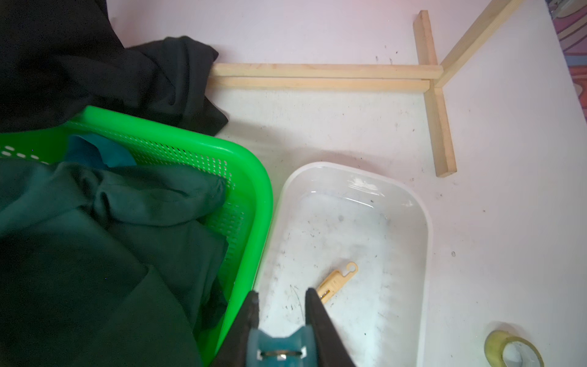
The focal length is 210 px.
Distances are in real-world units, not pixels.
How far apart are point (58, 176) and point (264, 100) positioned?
0.869 feet

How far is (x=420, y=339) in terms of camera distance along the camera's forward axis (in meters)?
0.198

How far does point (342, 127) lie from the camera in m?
0.326

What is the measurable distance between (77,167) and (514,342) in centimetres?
47.4

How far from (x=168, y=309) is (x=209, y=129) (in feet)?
0.767

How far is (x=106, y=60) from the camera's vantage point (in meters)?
0.252

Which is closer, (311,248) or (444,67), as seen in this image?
(311,248)

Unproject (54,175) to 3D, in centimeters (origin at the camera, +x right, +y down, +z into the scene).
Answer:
(-19.0, -0.6, 17.0)

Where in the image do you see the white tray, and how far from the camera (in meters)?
(422, 215), 0.229 meters

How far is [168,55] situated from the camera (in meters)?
0.298

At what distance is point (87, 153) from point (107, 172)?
0.089 metres

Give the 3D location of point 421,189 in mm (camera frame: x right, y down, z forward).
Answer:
(197, 9, 292)

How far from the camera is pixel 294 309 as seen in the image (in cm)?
25.8

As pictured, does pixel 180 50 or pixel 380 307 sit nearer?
pixel 380 307

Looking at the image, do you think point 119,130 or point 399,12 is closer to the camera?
point 119,130

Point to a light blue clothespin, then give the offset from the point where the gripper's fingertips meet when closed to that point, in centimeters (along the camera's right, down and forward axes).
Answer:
(279, 346), offset (-0.2, -0.1, -2.8)

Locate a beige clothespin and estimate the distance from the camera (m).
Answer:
[336, 280], 0.257 m

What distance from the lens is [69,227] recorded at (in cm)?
17.5

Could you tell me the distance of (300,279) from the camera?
0.267 meters

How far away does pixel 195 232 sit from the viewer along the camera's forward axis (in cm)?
22.6

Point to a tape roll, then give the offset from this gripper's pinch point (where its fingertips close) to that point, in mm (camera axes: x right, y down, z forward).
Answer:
[511, 349], offset (252, 121, 132)
